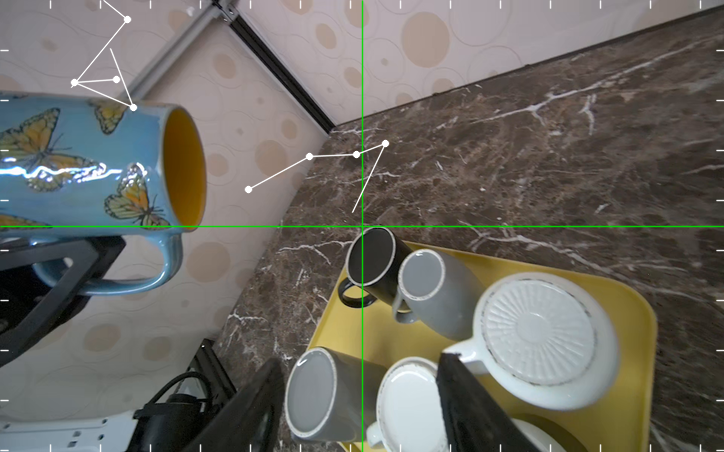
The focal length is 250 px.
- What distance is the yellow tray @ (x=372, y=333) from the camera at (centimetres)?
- It's roughly 37.9 cm from the lens.
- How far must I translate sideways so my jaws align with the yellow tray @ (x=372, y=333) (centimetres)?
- Roughly 2.0 cm to the right for the yellow tray @ (x=372, y=333).
